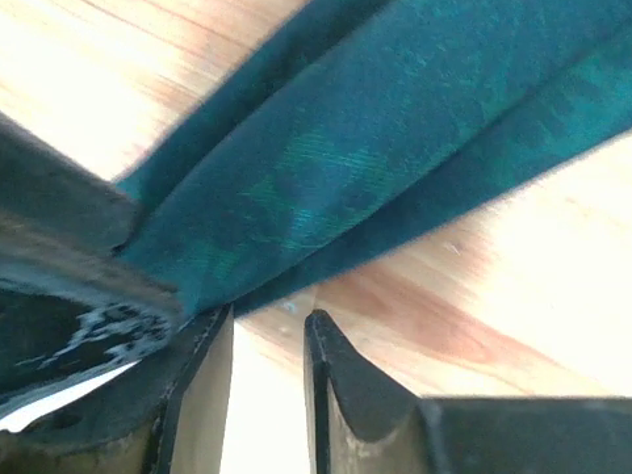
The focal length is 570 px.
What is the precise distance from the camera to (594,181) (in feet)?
0.419

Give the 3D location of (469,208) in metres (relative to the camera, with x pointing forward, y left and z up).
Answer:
(0.130, -0.035, 0.007)

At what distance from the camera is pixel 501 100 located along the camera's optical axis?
11.7cm

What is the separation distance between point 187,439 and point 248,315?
0.065 metres

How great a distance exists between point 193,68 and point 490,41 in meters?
0.070

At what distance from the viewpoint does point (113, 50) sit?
0.470 feet

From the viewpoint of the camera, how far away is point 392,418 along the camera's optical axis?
7.6cm

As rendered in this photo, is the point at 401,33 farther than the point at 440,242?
No

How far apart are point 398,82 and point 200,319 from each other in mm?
68

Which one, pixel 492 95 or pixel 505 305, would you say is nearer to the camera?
pixel 492 95

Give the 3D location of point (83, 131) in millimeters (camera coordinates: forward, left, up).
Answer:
(151, 64, 29)

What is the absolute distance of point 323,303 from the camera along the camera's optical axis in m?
0.150

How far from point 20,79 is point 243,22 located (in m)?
0.067

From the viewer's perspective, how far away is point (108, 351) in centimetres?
9.4

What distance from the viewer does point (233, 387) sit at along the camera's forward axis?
0.537 ft

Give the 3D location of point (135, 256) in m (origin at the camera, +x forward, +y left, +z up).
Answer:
(0.125, 0.041, -0.004)

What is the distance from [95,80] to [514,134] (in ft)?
0.345

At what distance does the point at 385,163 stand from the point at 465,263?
0.036m

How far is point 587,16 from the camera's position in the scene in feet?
0.367

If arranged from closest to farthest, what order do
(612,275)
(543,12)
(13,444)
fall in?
(13,444)
(543,12)
(612,275)

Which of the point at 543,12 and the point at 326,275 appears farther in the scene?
the point at 326,275

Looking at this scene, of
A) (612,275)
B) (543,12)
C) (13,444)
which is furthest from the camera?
(612,275)

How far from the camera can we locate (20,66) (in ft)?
0.493
